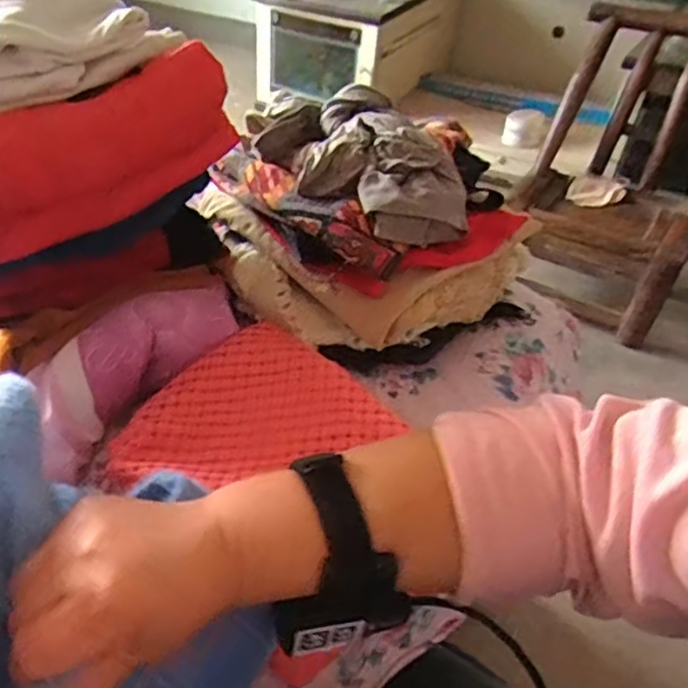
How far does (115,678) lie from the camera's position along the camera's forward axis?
0.824 feet

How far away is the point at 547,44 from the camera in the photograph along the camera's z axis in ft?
6.638

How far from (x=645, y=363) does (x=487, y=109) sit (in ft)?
3.214

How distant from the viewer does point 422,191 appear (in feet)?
1.740

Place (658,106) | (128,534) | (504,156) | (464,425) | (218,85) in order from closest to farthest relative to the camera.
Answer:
(128,534), (464,425), (218,85), (658,106), (504,156)

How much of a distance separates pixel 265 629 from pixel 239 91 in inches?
88.30

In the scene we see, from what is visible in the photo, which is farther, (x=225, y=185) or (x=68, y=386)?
(x=225, y=185)

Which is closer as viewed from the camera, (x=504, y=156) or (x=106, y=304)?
(x=106, y=304)

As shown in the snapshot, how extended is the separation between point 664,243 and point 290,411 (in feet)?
3.719

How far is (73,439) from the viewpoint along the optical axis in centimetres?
48.3

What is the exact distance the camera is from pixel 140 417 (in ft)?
1.653

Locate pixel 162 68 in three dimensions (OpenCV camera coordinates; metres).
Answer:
(-0.128, -0.193, 0.446)

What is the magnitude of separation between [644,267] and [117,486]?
119.7cm

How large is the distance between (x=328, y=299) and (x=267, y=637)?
11.61 inches

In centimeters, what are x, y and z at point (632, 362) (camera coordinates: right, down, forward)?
(56.7, 4.0, 143.1)

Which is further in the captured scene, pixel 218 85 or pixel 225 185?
pixel 225 185

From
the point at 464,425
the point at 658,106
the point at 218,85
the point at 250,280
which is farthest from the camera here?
the point at 658,106

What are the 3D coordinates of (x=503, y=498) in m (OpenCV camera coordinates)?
(0.068, 0.069, 0.302)

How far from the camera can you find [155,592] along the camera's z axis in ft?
0.821

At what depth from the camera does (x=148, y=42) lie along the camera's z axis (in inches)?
17.29

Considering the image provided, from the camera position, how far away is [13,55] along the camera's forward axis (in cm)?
38.6

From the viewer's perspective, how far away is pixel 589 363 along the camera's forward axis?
1.427m

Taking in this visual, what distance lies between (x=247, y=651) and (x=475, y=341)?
1.210 feet
